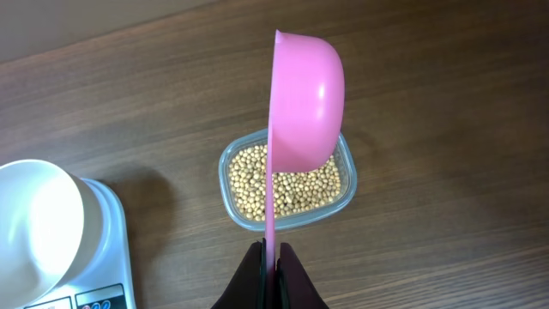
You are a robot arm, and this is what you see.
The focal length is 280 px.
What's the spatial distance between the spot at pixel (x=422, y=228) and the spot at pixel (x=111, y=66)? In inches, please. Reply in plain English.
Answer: The distance from the spot at pixel (x=422, y=228) to the spot at pixel (x=111, y=66) is 22 inches.
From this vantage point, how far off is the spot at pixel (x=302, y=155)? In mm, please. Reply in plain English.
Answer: The depth of the spot at pixel (x=302, y=155) is 114 millimetres.
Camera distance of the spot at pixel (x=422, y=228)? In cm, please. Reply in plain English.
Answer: The spot at pixel (x=422, y=228) has a depth from the camera of 37 centimetres.
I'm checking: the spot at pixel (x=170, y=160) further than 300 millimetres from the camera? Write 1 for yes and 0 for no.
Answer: 1
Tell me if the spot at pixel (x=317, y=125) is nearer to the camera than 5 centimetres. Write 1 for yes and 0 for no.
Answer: 0
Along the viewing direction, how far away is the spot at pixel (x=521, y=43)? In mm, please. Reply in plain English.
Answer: Along the camera's viewing axis, the spot at pixel (x=521, y=43) is 424 millimetres out.
